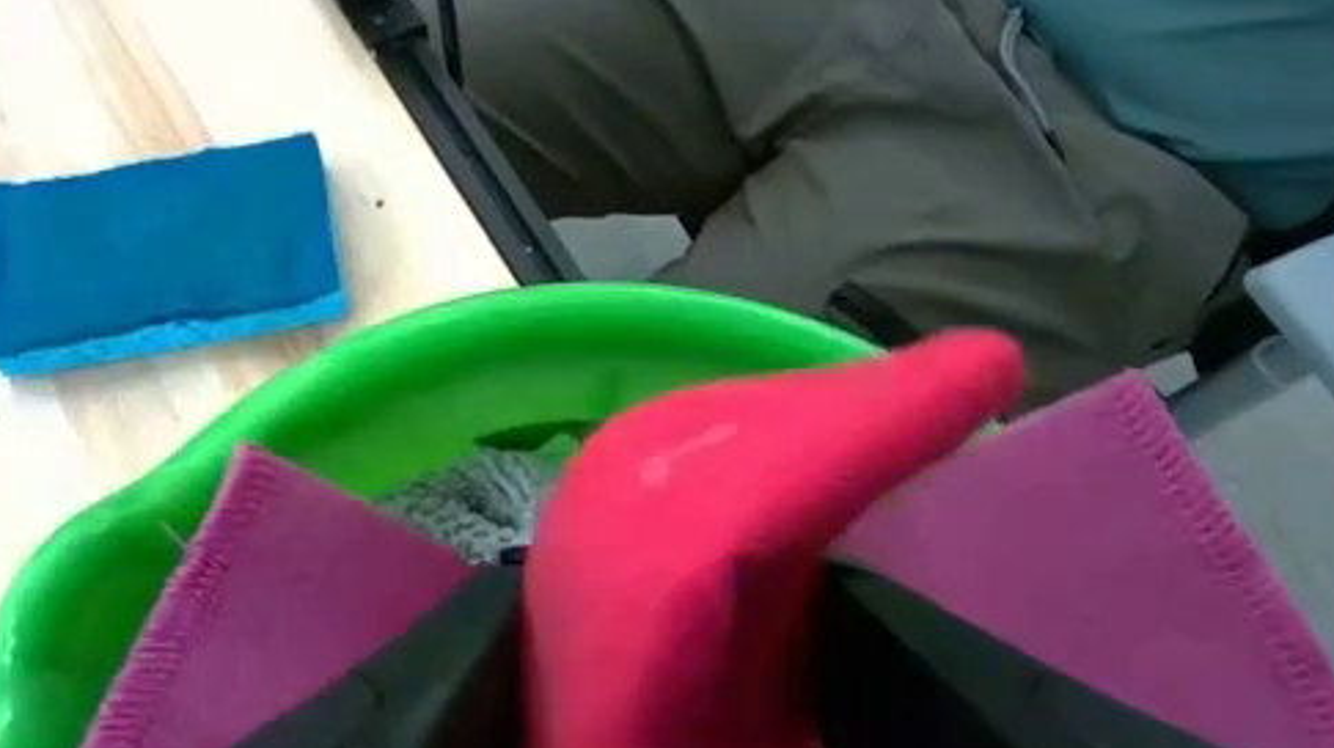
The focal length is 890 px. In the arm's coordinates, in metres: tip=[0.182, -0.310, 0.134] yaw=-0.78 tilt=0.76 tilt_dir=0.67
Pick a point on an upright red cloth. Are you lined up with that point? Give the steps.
Upright red cloth: pixel (708, 562)
Spot straight below the gripper: (673, 587)
Gap right in the image ≈ -0.004 m
Gap up in the image ≈ -0.005 m (measured parallel to the ground, though from here the point appears above the landing spot)
Image right, in the arm's axes = (cos(yaw), sin(yaw)) = (cos(-0.78), sin(-0.78)) = (0.711, -0.703)
Image up, in the arm's axes = (-sin(yaw), cos(yaw)) = (0.703, 0.711)
Move = gap right × image right + gap up × image up = -0.004 × (0.711, -0.703) + (-0.005) × (0.703, 0.711) = (-0.006, -0.001) m
New position = tip + move = (0.182, -0.310) + (-0.006, -0.001) = (0.176, -0.311) m
Length of the move = √((-0.006)² + (-0.001)²) = 0.006 m
Lined up (within 0.02 m)? 0.006 < 0.02, so yes
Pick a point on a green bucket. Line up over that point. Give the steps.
Green bucket: pixel (611, 342)
Spot straight below the gripper: (673, 587)
Gap right in the image ≈ -0.005 m
Gap up in the image ≈ 0.042 m
Image right, in the arm's axes = (cos(yaw), sin(yaw)) = (cos(-0.78), sin(-0.78)) = (0.711, -0.703)
Image up, in the arm's axes = (-sin(yaw), cos(yaw)) = (0.703, 0.711)
Move = gap right × image right + gap up × image up = -0.005 × (0.711, -0.703) + 0.042 × (0.703, 0.711) = (0.026, 0.033) m
New position = tip + move = (0.182, -0.310) + (0.026, 0.033) = (0.208, -0.277) m
Length of the move = √(0.026² + 0.033²) = 0.042 m
Lined up before moving (within 0.02 m)? 0.042 ≥ 0.02, so no
